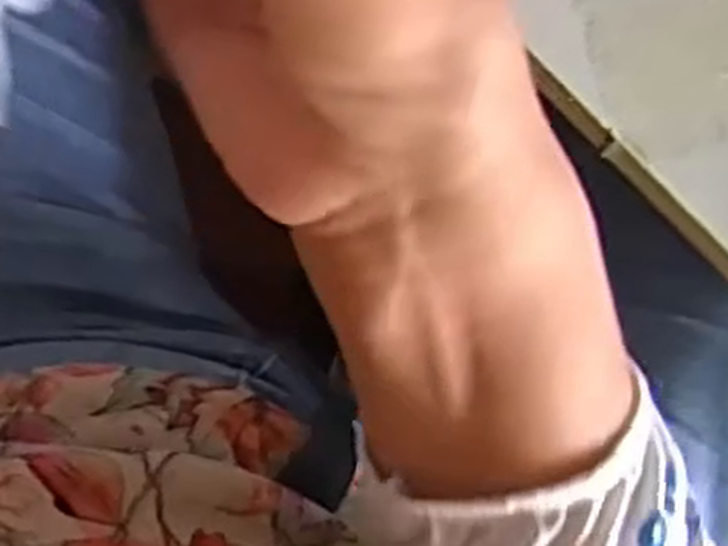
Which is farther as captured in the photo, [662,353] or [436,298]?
[662,353]

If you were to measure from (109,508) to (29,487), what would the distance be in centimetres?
2.2

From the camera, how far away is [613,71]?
339 millimetres

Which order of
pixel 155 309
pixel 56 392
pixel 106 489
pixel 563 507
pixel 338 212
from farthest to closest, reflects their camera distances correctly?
pixel 155 309, pixel 56 392, pixel 106 489, pixel 563 507, pixel 338 212

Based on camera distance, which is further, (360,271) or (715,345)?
(715,345)

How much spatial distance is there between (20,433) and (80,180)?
0.12m

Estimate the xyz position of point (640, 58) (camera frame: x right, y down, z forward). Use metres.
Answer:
(0.085, -0.066, 0.341)

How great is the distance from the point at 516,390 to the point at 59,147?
23.1 cm

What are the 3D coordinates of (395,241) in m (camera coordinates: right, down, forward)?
(0.006, -0.006, 0.196)

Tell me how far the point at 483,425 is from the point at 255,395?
135mm

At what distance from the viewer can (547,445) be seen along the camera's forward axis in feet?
0.72

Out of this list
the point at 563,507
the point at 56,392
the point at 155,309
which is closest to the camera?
the point at 563,507

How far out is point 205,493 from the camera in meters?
0.29

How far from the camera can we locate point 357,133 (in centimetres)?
18.1

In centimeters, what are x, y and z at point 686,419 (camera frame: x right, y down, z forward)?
(11.6, 5.3, 40.4)

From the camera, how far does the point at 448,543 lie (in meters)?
0.24

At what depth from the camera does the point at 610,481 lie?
0.23 m

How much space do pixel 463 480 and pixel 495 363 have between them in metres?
0.03

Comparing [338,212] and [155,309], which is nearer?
[338,212]

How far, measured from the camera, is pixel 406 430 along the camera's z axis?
0.756ft

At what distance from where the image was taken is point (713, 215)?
1.134 ft

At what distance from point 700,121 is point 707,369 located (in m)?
0.10

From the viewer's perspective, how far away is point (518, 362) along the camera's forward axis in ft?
0.70
